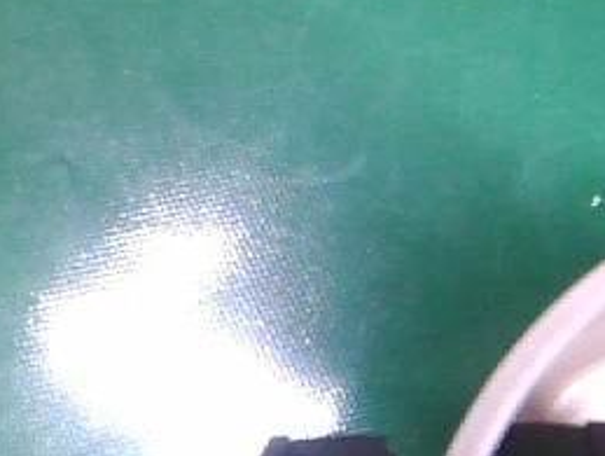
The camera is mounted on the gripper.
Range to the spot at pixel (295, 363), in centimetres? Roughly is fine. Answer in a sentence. It's roughly 20cm from the lens.
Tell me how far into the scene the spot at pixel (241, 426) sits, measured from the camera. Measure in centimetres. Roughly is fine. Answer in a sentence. It's roughly 20cm from the lens.
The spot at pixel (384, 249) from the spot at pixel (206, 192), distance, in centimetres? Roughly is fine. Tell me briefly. Roughly 3cm.
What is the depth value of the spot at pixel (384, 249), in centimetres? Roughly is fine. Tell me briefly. 20cm or so.
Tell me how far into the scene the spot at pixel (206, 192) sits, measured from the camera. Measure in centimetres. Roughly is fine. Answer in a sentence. I'd say 20cm.
